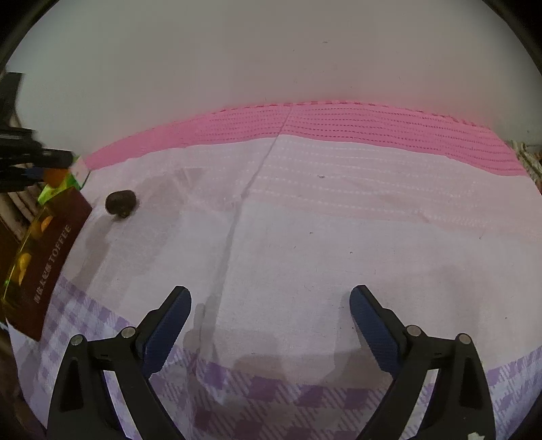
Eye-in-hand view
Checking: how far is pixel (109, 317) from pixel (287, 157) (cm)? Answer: 22.7 cm
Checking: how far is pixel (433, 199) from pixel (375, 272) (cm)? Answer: 10.4 cm
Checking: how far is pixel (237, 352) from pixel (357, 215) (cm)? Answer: 12.4 cm
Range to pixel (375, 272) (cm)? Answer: 11.8 cm
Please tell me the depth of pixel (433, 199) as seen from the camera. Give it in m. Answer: 0.147 m
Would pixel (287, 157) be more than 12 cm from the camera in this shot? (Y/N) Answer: Y
